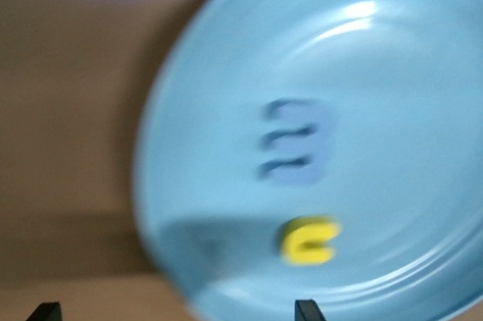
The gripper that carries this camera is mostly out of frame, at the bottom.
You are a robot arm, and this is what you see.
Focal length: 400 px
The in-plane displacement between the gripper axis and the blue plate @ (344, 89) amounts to three inches right and four inches up.
